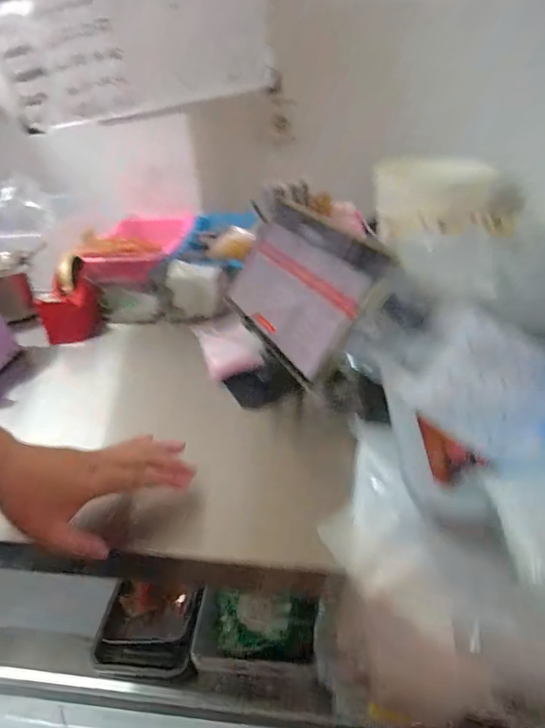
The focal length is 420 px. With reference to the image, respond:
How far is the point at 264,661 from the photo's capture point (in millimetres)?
718

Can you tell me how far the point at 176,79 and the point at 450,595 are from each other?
1316mm

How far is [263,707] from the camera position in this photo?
2.564 feet

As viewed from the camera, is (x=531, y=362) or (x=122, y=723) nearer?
(x=531, y=362)

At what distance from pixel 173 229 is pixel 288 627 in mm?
926

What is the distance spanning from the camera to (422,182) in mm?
823

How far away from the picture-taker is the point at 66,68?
2.943ft

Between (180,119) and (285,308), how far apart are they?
634 millimetres

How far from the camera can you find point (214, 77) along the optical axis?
0.995 metres

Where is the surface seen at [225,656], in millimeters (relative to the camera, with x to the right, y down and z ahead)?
(-84, 516, 733)

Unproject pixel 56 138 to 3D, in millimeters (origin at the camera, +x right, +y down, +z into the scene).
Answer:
(-531, -554, 1021)

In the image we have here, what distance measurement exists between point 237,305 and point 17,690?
1.087 m

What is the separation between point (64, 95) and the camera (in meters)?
0.931

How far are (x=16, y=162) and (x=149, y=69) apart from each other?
1.505 ft

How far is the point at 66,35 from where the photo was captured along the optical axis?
866 mm

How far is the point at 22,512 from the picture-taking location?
0.359 metres

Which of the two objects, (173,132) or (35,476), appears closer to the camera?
(35,476)

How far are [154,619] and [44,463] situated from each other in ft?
2.216

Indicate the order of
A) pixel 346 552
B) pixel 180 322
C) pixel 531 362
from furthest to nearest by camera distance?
1. pixel 180 322
2. pixel 346 552
3. pixel 531 362

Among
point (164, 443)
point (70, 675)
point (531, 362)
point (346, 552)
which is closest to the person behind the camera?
point (531, 362)

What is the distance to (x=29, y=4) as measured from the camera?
33.12 inches

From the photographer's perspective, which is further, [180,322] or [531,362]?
[180,322]

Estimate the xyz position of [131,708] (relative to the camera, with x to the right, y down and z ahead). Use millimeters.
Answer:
(-317, 775, 936)
